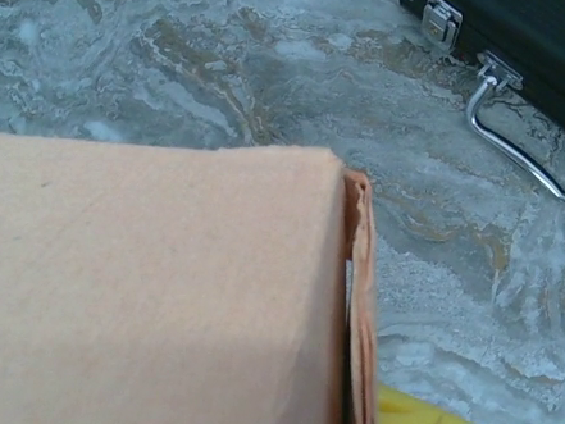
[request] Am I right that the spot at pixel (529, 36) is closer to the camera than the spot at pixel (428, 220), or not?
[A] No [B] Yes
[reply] [B] Yes
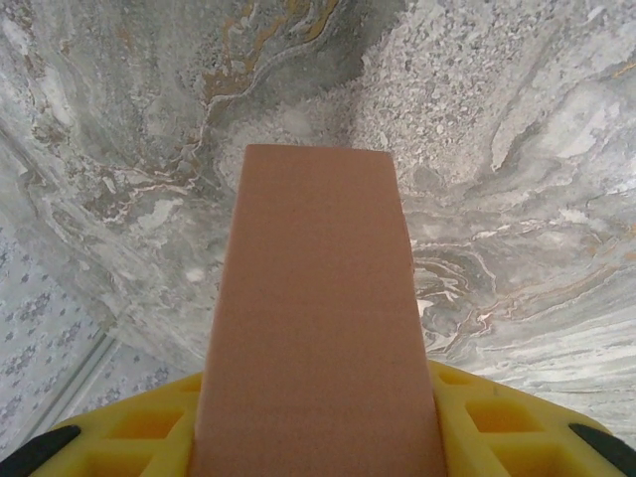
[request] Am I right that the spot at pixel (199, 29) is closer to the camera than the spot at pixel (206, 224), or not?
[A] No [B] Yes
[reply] [B] Yes
